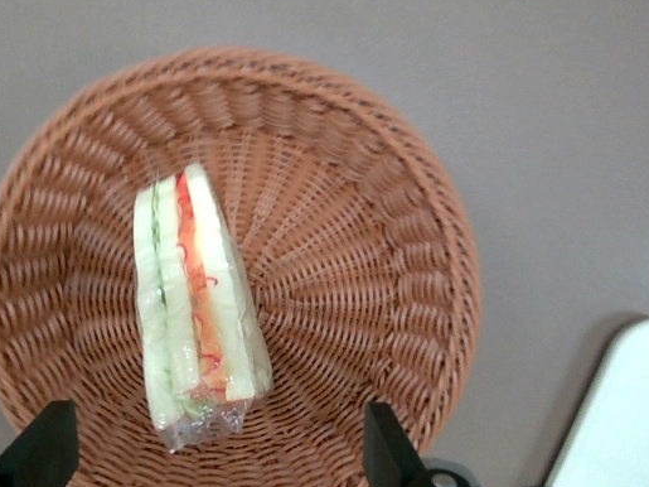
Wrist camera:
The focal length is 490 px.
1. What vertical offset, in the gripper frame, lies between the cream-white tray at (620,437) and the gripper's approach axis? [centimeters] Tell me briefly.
You need 10.9 cm down.
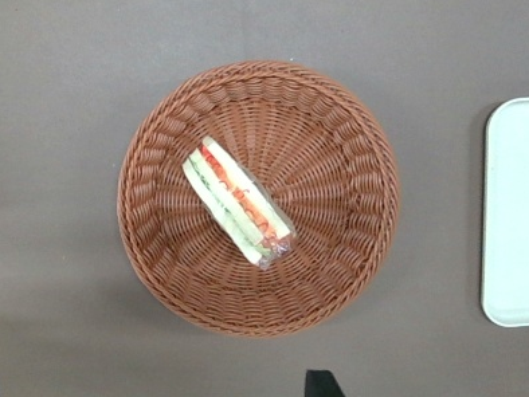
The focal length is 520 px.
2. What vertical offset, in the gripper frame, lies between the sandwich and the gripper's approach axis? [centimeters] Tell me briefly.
You need 0.3 cm up.
